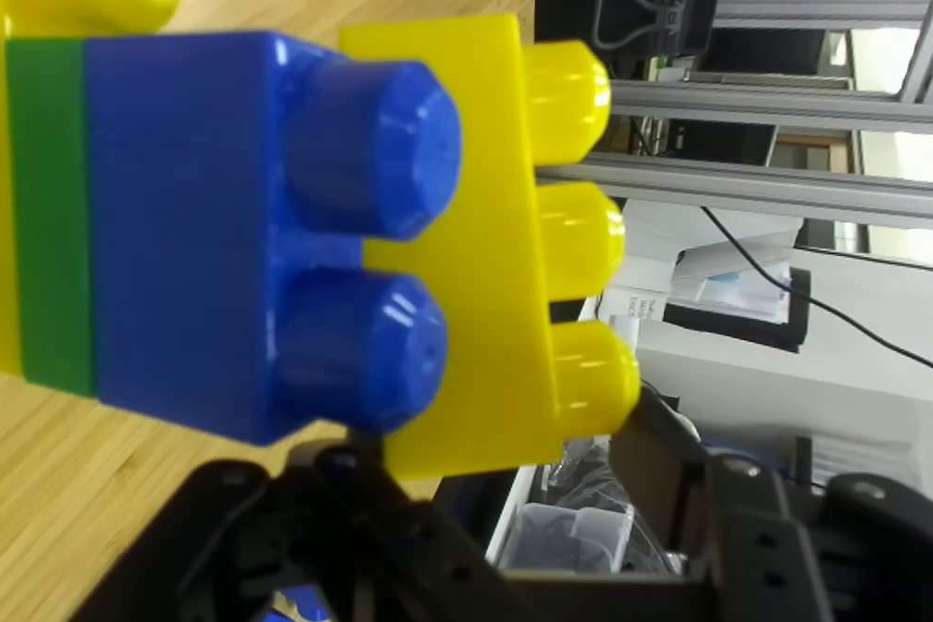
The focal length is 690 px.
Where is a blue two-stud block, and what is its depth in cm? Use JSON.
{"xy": [274, 148], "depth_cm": 10.1}
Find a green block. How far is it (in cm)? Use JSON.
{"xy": [45, 71], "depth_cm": 11.5}
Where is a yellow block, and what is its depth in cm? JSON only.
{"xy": [535, 390], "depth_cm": 13.5}
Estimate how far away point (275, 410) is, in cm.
11.2
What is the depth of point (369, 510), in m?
0.101
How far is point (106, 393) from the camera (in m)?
0.126
